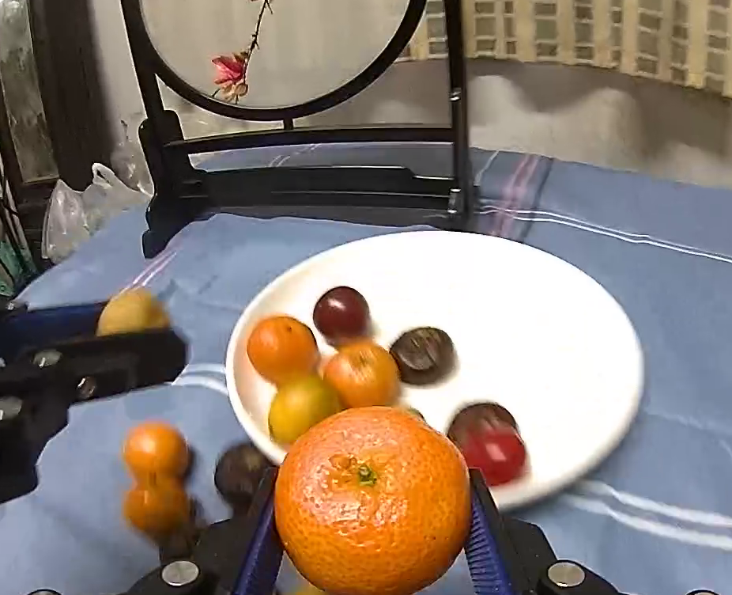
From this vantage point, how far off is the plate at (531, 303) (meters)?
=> 0.341 meters
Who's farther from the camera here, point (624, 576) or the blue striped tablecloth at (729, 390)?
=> the blue striped tablecloth at (729, 390)
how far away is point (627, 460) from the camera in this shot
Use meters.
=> 0.234 meters
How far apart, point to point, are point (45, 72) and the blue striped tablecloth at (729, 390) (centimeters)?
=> 174.3 centimeters
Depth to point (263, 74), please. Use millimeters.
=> 437 millimeters
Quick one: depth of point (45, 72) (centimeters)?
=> 117.4 centimeters
